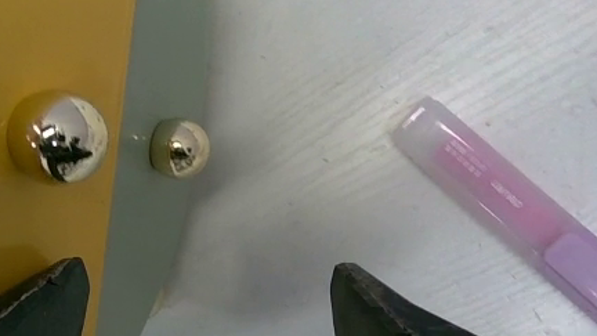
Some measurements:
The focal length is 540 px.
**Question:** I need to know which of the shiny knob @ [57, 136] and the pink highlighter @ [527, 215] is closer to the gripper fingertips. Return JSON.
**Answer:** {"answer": "shiny knob"}

